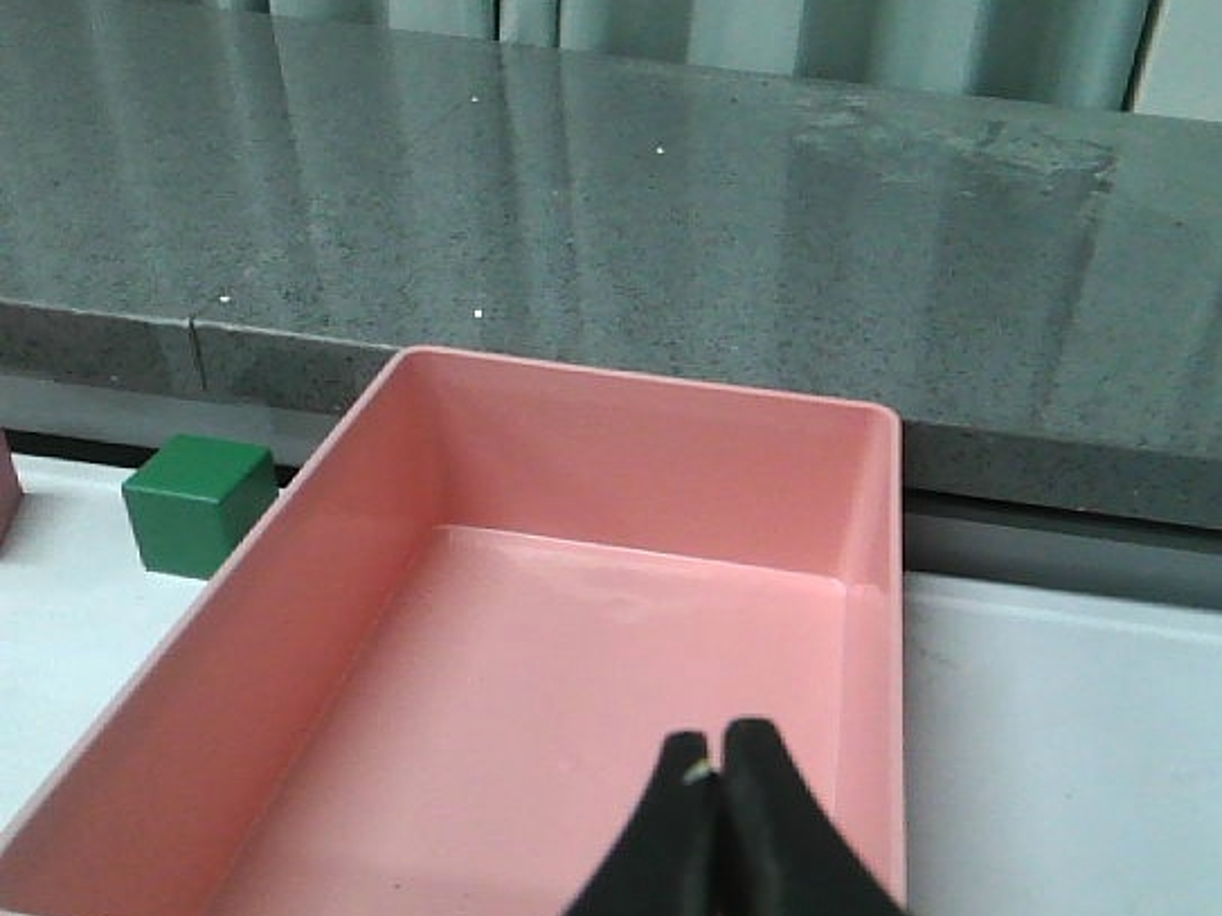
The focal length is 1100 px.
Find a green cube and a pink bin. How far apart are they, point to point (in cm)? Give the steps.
Green cube: pixel (196, 498), depth ≈ 50.3 cm
Pink bin: pixel (532, 568), depth ≈ 54.5 cm
Gap across the image ≈ 14.8 cm
Depth gap = 54.5 - 50.3 = 4.2 cm
Distance = √(gap across the image² + depth gap²) = √(14.8² + 4.2²) = 15.4 cm
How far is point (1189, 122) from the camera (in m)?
1.027
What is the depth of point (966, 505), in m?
0.556
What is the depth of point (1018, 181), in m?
0.838
